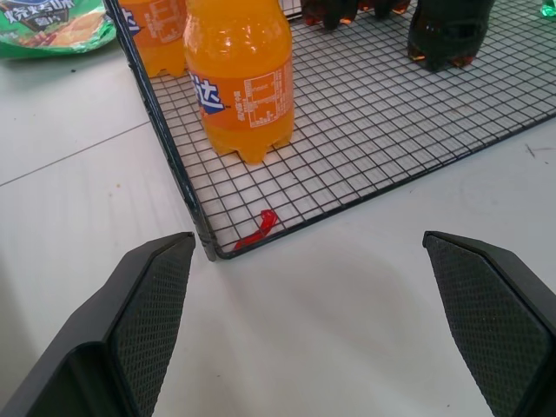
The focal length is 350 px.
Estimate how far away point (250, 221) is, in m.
0.20
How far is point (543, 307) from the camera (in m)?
0.06
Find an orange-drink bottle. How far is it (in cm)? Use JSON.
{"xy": [238, 41], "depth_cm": 17.2}
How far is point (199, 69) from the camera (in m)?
0.18
